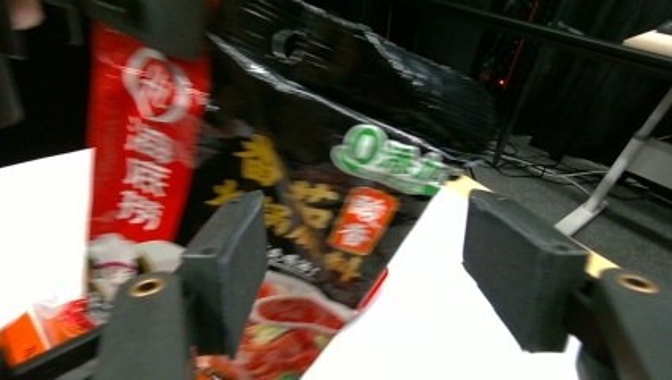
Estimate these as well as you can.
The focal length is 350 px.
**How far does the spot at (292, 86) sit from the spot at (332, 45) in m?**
roughly 0.019 meters

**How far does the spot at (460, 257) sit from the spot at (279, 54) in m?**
roughly 0.306 meters

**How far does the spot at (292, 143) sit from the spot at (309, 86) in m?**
roughly 0.021 meters

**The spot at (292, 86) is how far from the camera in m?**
roughly 0.118 meters

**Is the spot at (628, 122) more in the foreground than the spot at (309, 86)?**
no

